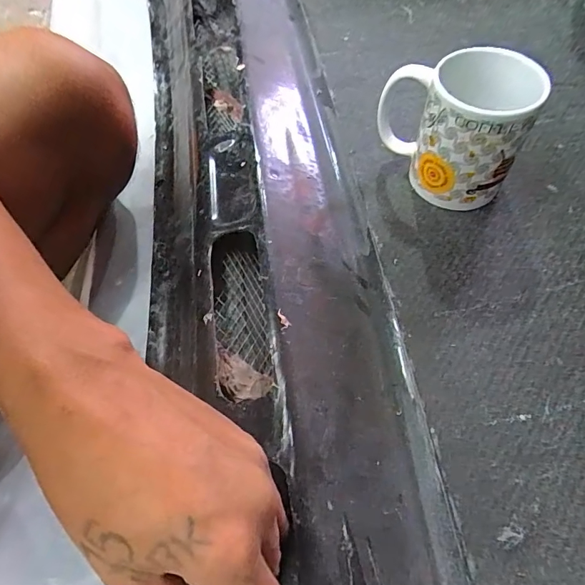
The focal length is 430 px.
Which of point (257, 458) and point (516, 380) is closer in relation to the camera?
point (257, 458)

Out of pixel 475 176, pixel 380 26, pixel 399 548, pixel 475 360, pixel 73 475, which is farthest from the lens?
pixel 380 26

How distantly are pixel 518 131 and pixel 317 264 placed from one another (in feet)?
0.556

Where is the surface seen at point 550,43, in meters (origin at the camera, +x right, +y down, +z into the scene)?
(0.295, -0.284, 0.491)

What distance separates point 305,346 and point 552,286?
20.4 cm

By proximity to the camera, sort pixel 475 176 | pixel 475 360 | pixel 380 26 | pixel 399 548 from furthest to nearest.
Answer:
pixel 380 26
pixel 475 176
pixel 475 360
pixel 399 548

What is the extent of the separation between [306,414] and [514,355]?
160mm

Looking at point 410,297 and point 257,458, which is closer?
point 257,458

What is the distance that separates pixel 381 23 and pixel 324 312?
433mm

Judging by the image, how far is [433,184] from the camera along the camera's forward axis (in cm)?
35.8

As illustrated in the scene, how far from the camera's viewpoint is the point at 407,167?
0.393m

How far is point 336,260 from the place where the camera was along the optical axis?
31.9cm

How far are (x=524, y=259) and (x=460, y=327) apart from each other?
88 mm

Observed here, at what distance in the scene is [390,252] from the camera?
34.8 centimetres

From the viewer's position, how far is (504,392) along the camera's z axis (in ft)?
0.935

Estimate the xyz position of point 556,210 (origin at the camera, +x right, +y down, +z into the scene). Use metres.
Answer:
(0.224, -0.069, 0.364)

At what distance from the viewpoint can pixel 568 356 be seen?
29.7 cm

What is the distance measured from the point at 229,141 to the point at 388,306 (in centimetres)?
18.9

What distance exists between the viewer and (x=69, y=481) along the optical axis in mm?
155

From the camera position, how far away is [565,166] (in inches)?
15.40

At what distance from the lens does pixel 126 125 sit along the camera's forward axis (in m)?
0.328

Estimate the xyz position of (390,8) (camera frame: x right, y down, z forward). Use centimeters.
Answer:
(12.3, -35.7, 53.9)
